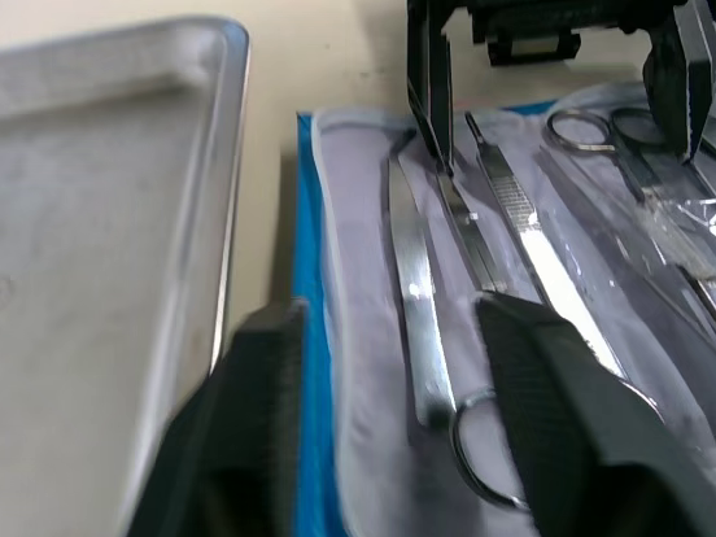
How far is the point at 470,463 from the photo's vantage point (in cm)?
10.9

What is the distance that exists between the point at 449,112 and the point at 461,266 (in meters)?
0.063

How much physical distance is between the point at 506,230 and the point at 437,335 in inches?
1.80

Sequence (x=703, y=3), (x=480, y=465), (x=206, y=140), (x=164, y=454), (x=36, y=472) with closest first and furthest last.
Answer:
1. (x=164, y=454)
2. (x=480, y=465)
3. (x=36, y=472)
4. (x=703, y=3)
5. (x=206, y=140)

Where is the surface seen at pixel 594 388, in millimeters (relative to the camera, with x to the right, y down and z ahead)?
(30, 15, 66)

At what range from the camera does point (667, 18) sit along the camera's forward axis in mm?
171

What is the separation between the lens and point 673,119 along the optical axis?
0.170 m

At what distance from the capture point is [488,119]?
0.194 meters

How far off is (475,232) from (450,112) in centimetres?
5.1

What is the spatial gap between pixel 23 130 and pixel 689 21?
29.2 centimetres

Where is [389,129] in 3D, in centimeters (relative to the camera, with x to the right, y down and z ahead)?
(1.2, -5.3, 19.3)

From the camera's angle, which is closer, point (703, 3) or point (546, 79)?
point (703, 3)

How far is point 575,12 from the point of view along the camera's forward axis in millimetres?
192

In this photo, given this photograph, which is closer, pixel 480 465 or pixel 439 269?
pixel 480 465

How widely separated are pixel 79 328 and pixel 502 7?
19.1 cm

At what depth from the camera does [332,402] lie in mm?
121

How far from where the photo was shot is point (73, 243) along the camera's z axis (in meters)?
0.190

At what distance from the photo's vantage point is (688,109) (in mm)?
163

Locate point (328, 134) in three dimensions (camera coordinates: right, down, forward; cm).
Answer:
(-1.1, -5.0, 18.9)

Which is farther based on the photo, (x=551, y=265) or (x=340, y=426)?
(x=551, y=265)

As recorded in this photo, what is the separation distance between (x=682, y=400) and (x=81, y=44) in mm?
296

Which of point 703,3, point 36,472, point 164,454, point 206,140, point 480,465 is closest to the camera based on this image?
point 164,454

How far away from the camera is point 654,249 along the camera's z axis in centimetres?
14.3
